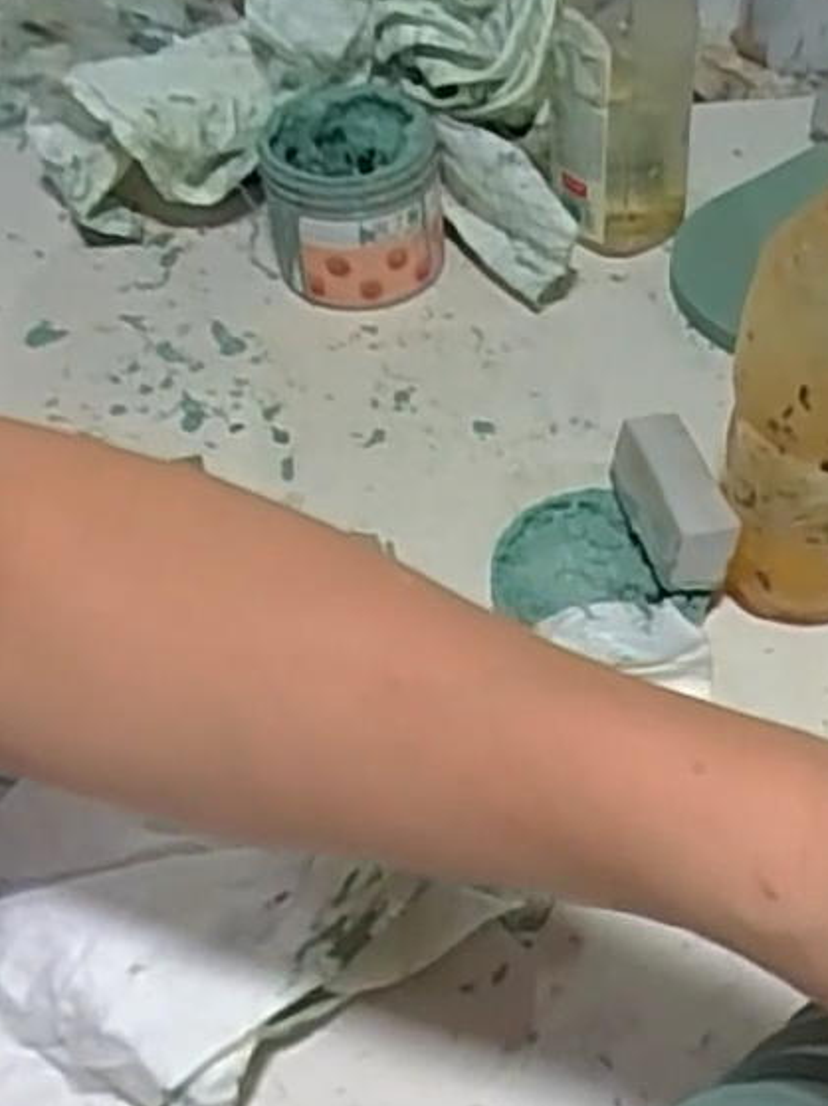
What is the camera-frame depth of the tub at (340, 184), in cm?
63.1
